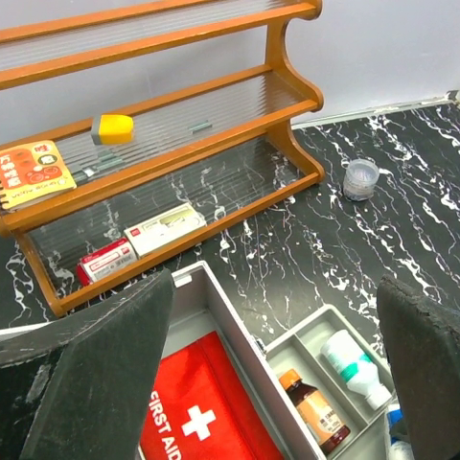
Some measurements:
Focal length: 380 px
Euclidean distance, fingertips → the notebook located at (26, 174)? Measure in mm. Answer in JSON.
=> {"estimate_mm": 433}
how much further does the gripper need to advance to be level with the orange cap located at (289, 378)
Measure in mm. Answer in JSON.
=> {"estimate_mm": 78}
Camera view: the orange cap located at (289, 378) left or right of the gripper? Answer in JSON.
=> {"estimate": "right"}
